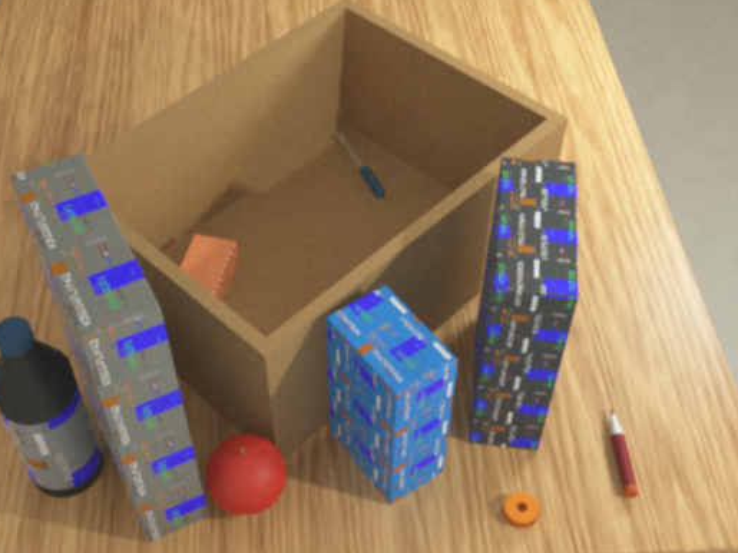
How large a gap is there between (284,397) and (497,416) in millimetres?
194

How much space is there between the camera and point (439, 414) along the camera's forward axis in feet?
2.806

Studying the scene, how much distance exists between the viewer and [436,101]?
1.110 meters

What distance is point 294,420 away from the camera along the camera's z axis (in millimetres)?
918

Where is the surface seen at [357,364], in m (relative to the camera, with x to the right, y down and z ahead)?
(-0.009, 0.071, 0.827)

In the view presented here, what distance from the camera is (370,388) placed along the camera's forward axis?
0.827 metres

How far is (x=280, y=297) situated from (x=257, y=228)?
0.105 meters

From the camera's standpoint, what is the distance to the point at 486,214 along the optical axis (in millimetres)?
987

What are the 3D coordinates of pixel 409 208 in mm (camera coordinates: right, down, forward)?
(45, -77, 1161)

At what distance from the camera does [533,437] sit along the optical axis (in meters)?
0.942

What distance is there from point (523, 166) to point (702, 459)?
321 mm

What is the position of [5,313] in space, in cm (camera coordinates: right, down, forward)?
(-38.5, 3.8, 105.8)

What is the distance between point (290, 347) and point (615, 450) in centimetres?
32.7

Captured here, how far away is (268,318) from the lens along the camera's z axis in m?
1.054

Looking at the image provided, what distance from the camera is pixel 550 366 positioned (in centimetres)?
85.9

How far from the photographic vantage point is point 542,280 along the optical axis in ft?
2.635
